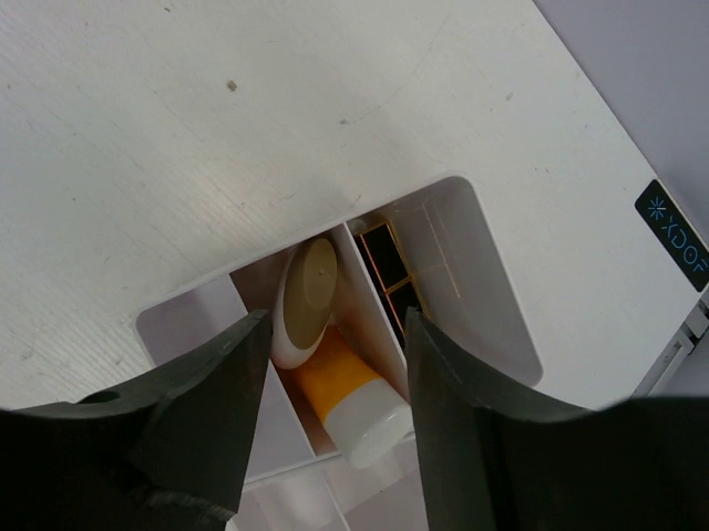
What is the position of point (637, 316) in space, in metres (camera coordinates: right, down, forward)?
(0.240, 0.038, 0.365)

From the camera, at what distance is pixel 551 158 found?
0.336 metres

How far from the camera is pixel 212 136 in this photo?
0.266 meters

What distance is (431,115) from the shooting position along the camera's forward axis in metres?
0.306

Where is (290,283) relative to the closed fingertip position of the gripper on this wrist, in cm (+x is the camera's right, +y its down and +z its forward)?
(-2.3, -1.1, 4.8)

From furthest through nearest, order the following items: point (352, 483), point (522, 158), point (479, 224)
point (522, 158) → point (352, 483) → point (479, 224)

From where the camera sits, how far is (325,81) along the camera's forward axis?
284 mm

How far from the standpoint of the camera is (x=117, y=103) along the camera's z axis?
25.1cm

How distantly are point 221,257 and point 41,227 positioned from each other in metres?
0.099

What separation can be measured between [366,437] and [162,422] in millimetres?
117

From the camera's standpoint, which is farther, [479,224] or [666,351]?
[666,351]

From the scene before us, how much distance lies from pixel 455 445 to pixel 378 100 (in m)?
0.262

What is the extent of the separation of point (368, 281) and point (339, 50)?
7.35 inches

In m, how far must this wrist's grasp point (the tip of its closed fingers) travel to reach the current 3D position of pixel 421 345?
0.040

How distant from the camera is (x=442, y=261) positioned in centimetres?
21.7

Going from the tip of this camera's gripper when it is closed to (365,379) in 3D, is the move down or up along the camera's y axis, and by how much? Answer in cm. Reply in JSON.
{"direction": "down", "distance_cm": 3.3}

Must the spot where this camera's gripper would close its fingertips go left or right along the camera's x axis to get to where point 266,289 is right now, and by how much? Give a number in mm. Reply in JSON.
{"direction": "left", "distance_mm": 36}

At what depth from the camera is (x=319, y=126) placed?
28.4 centimetres

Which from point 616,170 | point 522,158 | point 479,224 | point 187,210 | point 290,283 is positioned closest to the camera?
point 479,224

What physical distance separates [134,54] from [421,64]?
7.26 inches

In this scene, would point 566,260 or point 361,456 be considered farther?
point 566,260

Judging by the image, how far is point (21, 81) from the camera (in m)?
0.237

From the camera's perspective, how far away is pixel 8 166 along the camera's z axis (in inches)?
9.32

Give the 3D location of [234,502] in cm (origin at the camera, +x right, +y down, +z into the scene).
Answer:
(-3.1, 6.0, 11.1)

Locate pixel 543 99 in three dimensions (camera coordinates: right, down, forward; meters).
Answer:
(0.145, -0.133, 0.332)

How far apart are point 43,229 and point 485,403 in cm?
26.4

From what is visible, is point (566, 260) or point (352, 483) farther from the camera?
point (566, 260)
